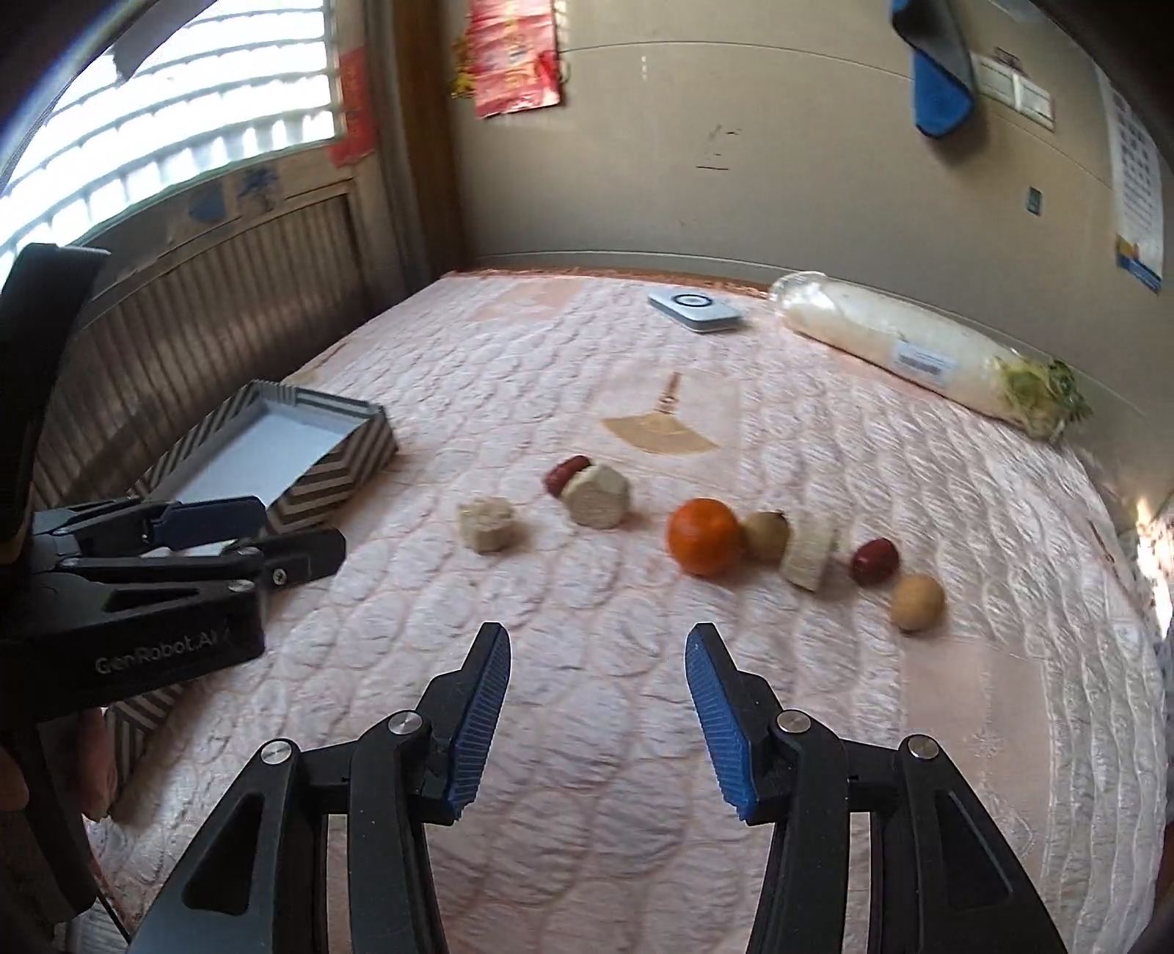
Prompt: I'd like the distance from the camera to the orange.
Response: 187mm

Prompt: Let's figure out how wide the orange is.
Response: 33mm

